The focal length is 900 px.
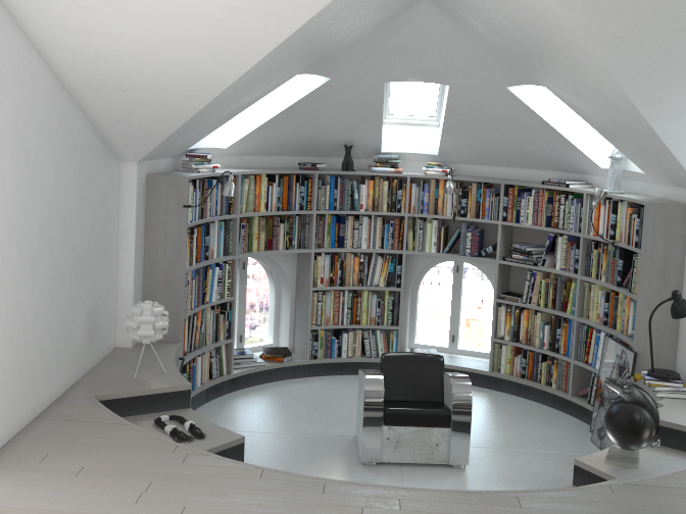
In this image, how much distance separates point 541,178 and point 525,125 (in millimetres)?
857

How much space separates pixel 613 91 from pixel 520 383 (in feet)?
13.2

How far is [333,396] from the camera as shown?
28.0 feet

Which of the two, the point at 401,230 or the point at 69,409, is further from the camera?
the point at 401,230

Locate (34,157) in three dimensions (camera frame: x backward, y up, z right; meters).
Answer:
(-5.25, 0.58, -1.80)

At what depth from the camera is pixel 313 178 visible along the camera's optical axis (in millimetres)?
8768

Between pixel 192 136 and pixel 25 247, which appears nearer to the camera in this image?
pixel 25 247

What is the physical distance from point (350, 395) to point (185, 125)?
3376 mm

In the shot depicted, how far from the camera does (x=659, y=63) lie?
15.9ft

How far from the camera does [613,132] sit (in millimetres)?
6986

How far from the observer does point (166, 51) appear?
5099 mm

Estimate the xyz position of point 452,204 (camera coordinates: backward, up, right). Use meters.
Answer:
(-8.76, 0.51, 1.06)

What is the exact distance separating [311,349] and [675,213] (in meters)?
3.73

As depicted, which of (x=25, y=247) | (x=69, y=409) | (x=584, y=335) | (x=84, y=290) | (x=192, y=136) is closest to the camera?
(x=25, y=247)

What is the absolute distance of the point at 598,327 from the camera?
7938 mm

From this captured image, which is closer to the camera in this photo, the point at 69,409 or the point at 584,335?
the point at 69,409

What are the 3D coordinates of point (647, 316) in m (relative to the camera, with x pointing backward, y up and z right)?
(-7.27, -0.47, 2.43)

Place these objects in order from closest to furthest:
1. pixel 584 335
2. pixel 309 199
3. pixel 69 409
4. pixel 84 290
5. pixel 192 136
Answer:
pixel 69 409
pixel 84 290
pixel 192 136
pixel 584 335
pixel 309 199

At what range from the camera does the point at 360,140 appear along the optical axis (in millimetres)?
8869

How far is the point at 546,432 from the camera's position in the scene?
7.85m

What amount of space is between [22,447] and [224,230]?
339 cm

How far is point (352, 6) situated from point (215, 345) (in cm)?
399

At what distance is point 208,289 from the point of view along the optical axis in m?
7.98
